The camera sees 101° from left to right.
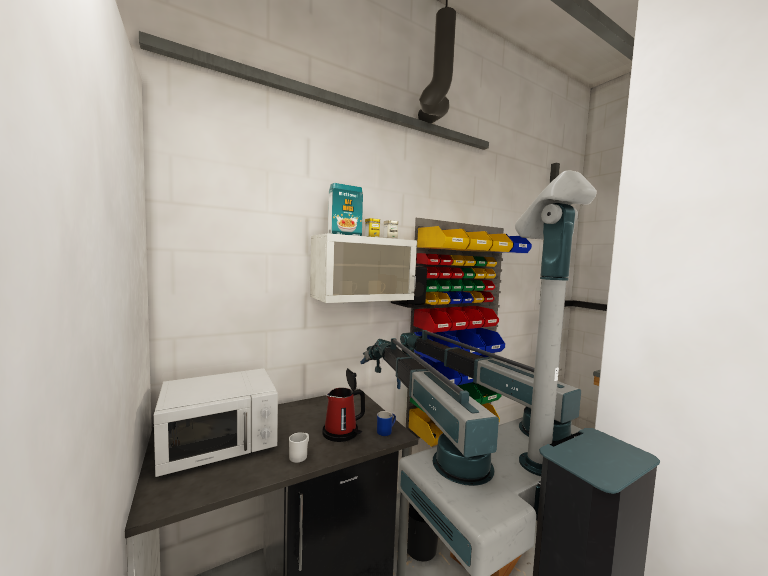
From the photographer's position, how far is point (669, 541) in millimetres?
895

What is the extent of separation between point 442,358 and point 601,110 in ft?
10.81

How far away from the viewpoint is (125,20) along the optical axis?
1.39 metres

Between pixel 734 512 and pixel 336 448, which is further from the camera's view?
pixel 336 448

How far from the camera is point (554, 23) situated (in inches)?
92.42

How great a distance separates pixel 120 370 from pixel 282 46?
1.76 meters

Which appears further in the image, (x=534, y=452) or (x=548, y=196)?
(x=534, y=452)

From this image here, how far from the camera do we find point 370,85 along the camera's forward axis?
78.64 inches

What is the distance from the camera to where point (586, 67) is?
112.19 inches

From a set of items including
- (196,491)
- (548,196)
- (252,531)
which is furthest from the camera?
(252,531)

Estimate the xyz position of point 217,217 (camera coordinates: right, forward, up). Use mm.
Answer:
(-867, 1644, 367)

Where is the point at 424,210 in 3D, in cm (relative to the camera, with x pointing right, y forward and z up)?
(29.5, 230.0, 56.4)

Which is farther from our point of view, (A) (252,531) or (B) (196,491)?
(A) (252,531)

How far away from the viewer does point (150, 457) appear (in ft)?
4.48

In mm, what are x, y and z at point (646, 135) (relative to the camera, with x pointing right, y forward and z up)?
(773, 930, 449)

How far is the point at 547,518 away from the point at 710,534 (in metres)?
0.56

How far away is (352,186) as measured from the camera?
1824 millimetres

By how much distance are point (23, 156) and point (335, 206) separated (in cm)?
137.1

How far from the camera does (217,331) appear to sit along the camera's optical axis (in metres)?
1.70

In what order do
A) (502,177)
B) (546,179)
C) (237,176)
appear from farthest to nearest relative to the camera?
(546,179), (502,177), (237,176)

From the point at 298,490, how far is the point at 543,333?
120.1 centimetres

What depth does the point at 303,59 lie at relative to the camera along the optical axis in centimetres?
178.1

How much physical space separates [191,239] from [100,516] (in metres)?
1.18
